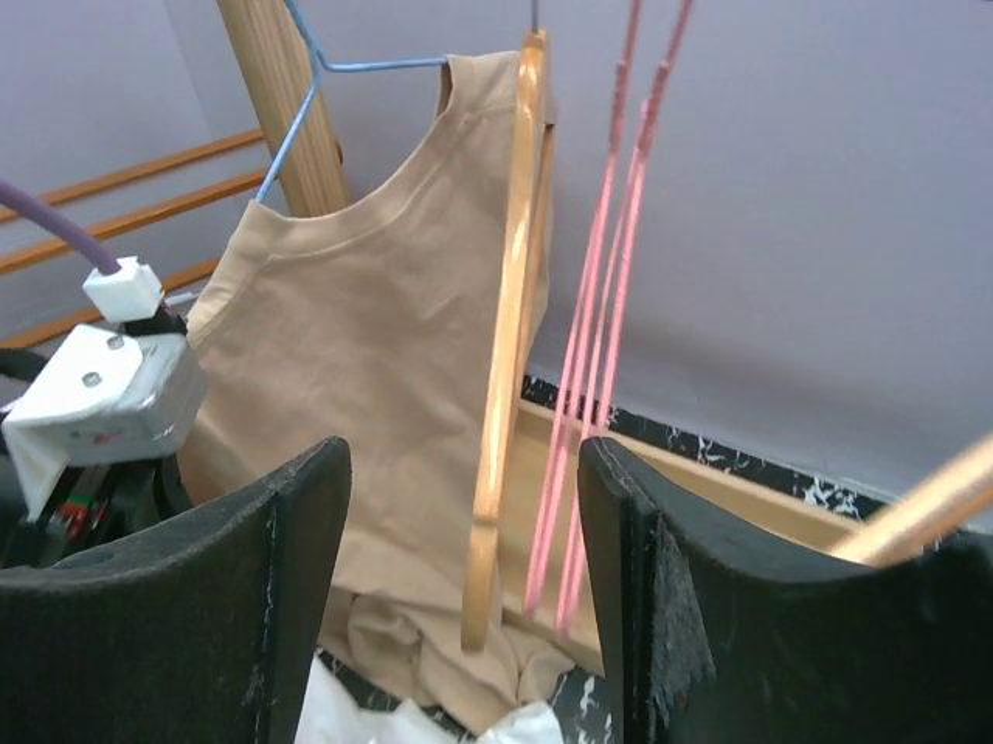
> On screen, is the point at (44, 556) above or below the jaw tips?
below
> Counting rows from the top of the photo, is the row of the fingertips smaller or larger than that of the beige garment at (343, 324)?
larger
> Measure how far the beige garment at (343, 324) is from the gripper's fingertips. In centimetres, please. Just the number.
30.2
